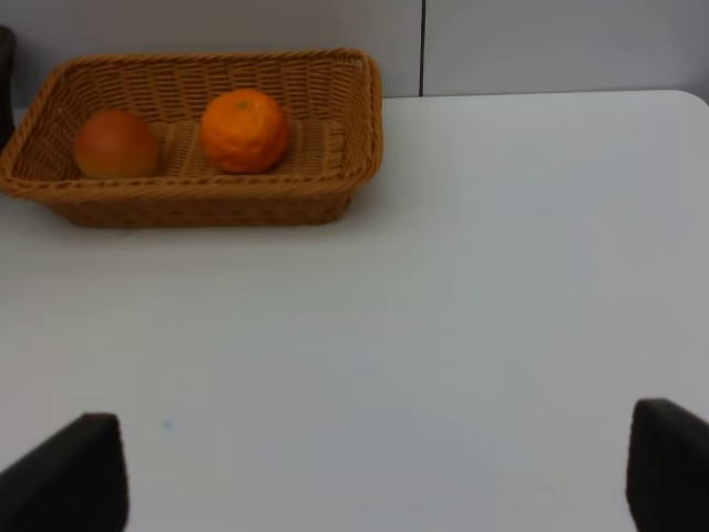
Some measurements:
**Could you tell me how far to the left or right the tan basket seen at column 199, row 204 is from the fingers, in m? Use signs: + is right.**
-0.111

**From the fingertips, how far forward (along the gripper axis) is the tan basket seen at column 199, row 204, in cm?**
40.1

